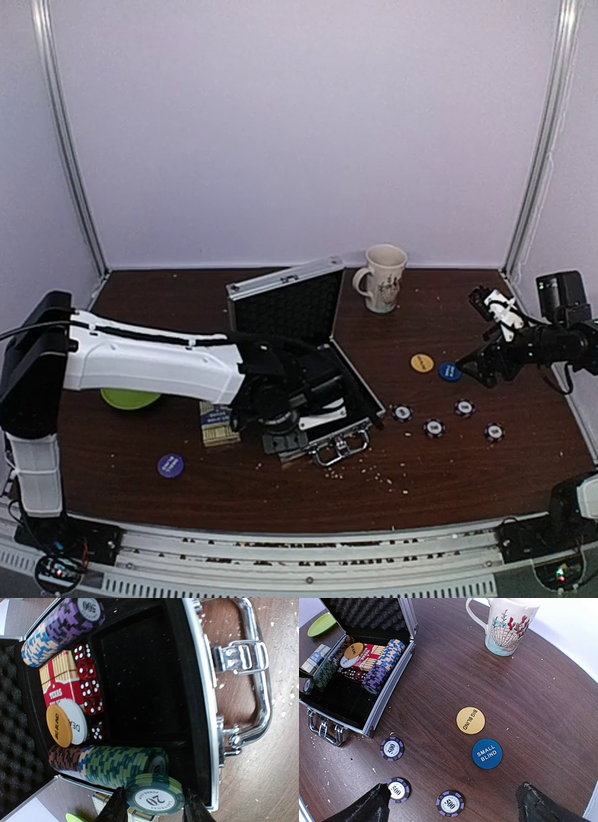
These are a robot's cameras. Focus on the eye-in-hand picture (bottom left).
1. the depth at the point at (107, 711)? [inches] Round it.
5 in.
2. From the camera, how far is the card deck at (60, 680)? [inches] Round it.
5 in.
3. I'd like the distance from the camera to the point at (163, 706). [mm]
120 mm.
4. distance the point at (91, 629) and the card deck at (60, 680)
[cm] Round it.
6 cm.
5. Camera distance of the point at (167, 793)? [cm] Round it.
8 cm.
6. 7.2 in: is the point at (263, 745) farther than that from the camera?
No.
